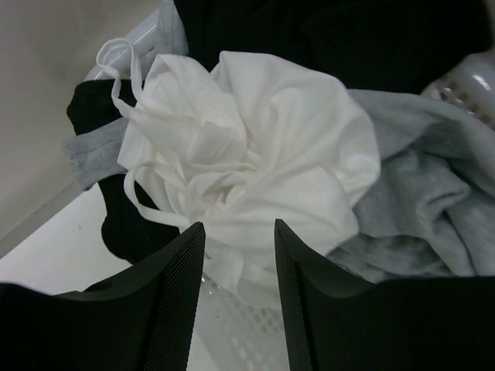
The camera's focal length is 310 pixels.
Question: Exercise: find the lateral displacement from the fingertips to the white fabric at (x=250, y=143).
Answer: right: 0.006 meters

Question: How far forward until the jaws are level with the black garment at (x=389, y=45)?
Answer: approximately 0.093 meters

Question: In this image, is the grey garment at (x=91, y=152) less than 0.11 meters from the tips of the fingers?
Answer: no

Question: how far is the black garment at (x=389, y=45) off the gripper centerline, left or right?
Answer: right: 0.087 meters

Question: How far forward until the jaws are level with the white fabric at (x=250, y=143)?
Answer: approximately 0.055 meters

